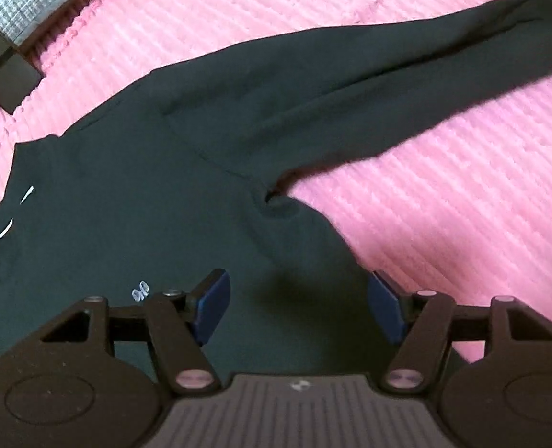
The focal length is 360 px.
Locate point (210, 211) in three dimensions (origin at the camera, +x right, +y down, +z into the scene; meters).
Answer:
(-0.049, -0.009, 0.266)

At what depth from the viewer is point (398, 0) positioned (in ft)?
0.933

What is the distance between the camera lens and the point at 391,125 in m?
0.252

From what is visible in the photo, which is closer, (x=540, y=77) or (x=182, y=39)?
(x=540, y=77)

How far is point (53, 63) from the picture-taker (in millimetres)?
361

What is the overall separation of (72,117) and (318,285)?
30.7 cm

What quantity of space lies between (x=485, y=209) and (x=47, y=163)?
40.3 centimetres

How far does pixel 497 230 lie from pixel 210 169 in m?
0.223

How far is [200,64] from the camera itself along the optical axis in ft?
0.953

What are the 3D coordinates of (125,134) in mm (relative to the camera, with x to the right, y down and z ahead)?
(-137, -79, 297)

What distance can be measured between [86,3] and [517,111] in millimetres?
529

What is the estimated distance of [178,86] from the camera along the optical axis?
291mm

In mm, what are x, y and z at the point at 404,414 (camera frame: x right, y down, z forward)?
(22, 34, 53)

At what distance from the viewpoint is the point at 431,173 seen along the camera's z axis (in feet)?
0.810

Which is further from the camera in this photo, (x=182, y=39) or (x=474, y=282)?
(x=182, y=39)

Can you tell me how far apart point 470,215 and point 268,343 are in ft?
0.563

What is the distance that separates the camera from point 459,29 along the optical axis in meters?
0.246

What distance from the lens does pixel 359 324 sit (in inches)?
9.01

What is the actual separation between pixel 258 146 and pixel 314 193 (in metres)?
0.055

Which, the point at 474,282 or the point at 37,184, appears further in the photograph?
the point at 37,184

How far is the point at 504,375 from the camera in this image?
0.185ft
